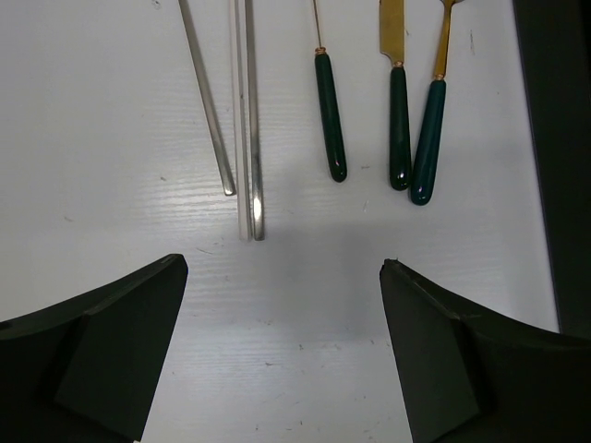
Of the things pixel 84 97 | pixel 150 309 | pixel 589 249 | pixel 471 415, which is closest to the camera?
pixel 471 415

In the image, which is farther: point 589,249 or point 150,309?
point 589,249

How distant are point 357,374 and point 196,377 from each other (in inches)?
4.56

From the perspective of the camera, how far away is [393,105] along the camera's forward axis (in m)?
0.243

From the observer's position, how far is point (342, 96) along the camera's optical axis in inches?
9.73

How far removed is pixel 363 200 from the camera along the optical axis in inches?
9.94

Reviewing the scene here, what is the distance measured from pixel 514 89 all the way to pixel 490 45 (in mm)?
34

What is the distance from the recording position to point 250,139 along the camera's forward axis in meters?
0.247

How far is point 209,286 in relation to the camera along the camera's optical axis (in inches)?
9.96

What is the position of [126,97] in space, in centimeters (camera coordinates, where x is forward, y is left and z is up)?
(24.2, 11.4, 8.6)

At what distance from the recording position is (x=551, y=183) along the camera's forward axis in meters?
0.243

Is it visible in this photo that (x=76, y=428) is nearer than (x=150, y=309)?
Yes

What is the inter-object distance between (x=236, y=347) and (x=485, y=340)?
8.43 inches

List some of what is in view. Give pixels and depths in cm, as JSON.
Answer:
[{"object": "white table", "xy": [295, 314], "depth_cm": 25.6}]

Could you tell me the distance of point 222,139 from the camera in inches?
9.69

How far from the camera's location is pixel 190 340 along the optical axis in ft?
0.837

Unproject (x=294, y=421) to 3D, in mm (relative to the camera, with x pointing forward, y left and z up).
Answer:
(262, 1, -143)

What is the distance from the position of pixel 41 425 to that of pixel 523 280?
0.941ft
